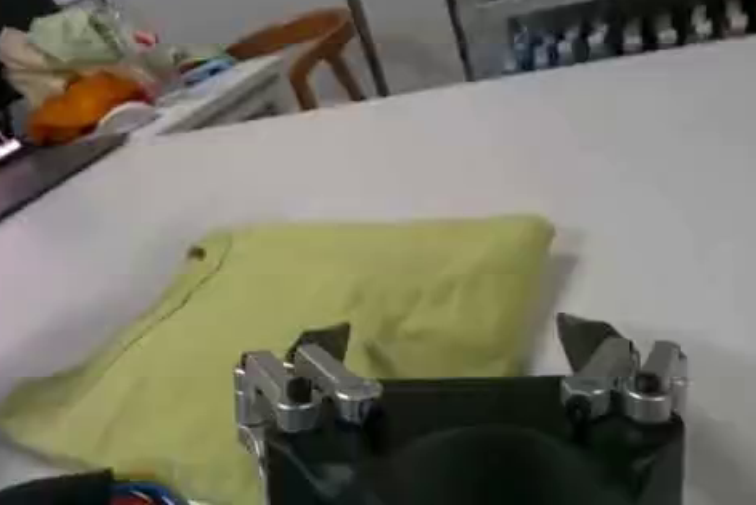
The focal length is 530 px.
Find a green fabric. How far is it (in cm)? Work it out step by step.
Position in the image: (431, 282)
Edge pixels: (56, 457), (538, 218)
Apparent span = sqrt((538 - 56)**2 + (457 - 218)**2) = 538 px
Actual span ~ 30.0 cm
Depth = focal length * actual span / apparent span = 530 * 30.0 / 538 = 29.6 cm
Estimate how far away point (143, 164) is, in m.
0.726
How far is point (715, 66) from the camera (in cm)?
45.3
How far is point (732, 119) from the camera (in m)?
0.374
